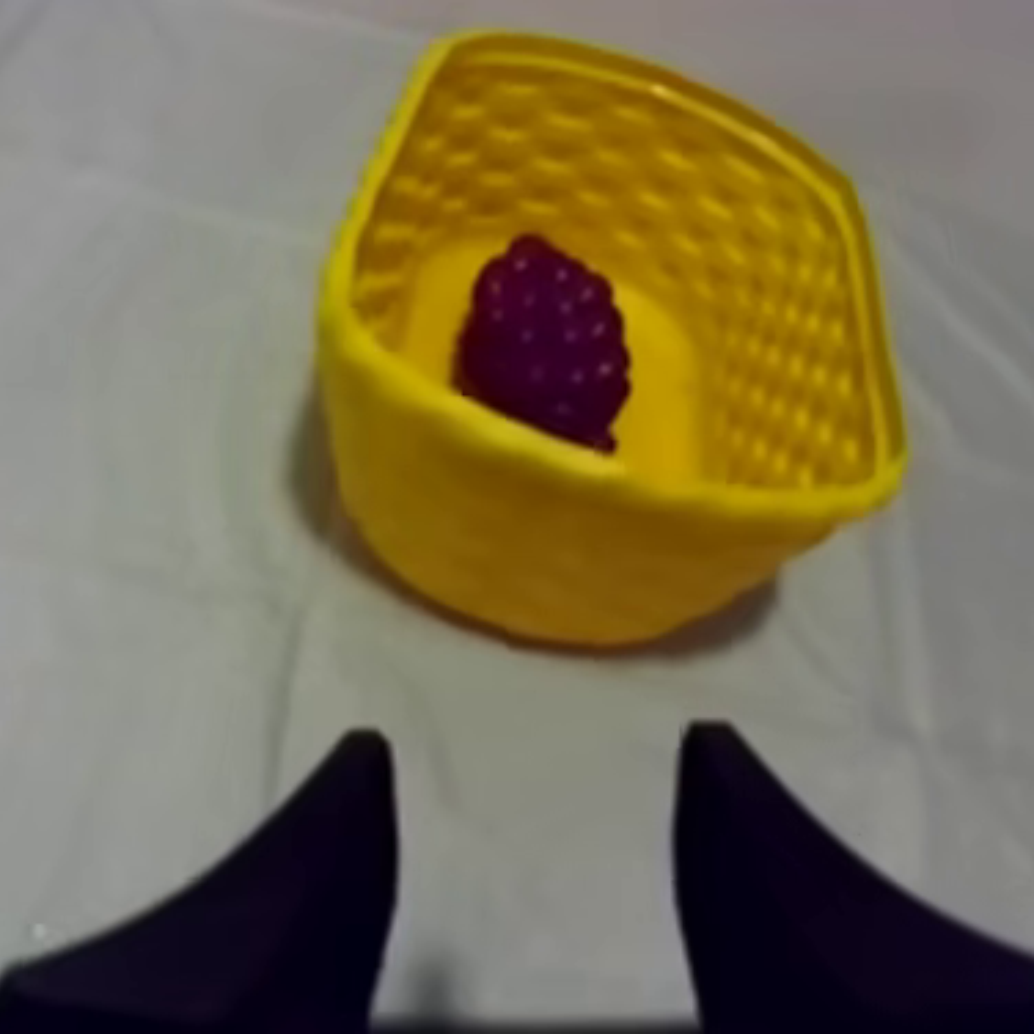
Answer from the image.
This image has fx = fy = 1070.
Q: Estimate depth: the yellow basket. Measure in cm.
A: 30.0 centimeters
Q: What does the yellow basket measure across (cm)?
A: 17.1 centimeters
